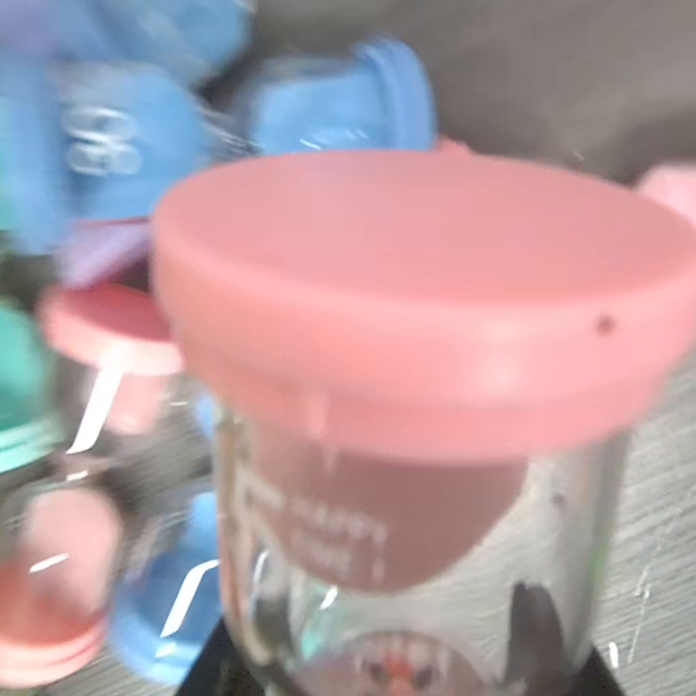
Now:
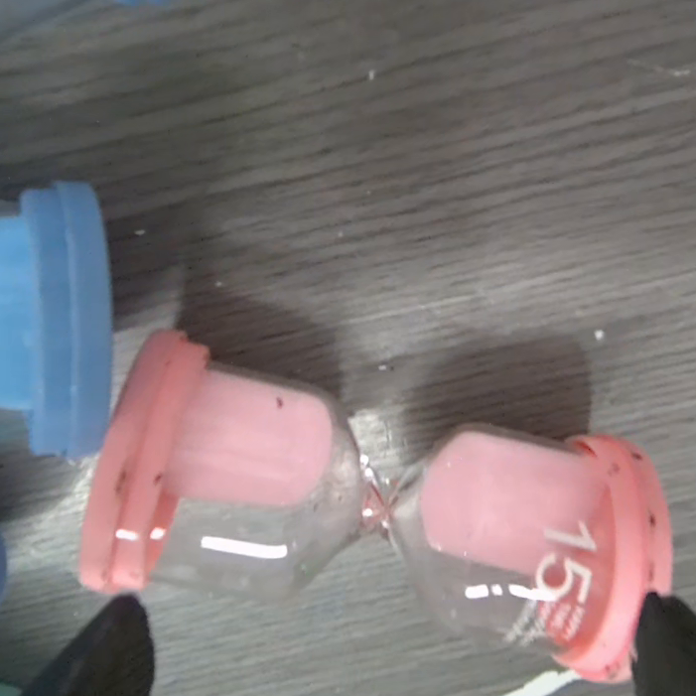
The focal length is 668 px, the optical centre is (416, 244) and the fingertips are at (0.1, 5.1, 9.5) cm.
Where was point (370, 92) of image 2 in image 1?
out of view
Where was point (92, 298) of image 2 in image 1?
[415, 115]
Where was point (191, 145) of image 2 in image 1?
[437, 31]
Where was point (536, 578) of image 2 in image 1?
out of view
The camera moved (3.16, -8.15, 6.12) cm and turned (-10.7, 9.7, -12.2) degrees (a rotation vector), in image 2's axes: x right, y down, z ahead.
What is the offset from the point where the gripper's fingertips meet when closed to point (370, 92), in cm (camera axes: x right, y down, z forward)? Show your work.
Same point in image 1: out of view, so can't triangulate
Estimated depth ≈ 12.9 cm
Right of the camera ≈ -0.9 cm
Down from the camera ≈ -2.7 cm
Offset = (right, down, depth) − fingertips = (-0.9, -2.7, 12.9) − (0.1, 5.1, 9.5) = (-1.0, -7.8, 3.4) cm
If I closed now, would that point be between the fingertips? no
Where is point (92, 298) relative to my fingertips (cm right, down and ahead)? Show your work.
Same point in image 1: (415, 115)
Lens distortion: small
Without the rotation = (415, 115) rotated by (10.7, -9.7, 12.2) degrees = (341, -32)
Parallax in y = -32 − 298 = -330 px
Pixels from centre = -32 − 244 = -276 px
Depth = (focal length × move down − pixels from centre × move ahead) / parallax = (668 × (-8.15) − (-276) × 6.12) / (-330) = (-5444.2 − (-1689.12)) / (-330) = -3755.08 / (-330) = 11.4 cm
Right of the camera = (x − centre x) × depth / focal length = (92 − 416) × 11.4 / 668 = -5.5 cm
Down from the camera = (y − centre y) × depth / focal length = (298 − 244) × 11.4 / 668 = 0.9 cm
Offset = (right, down, depth) − fingertips = (-5.5, 0.9, 11.4) − (0.1, 5.1, 9.5) = (-5.6, -4.2, 1.9) cm
If I closed now, would that point be between the fingertips? no
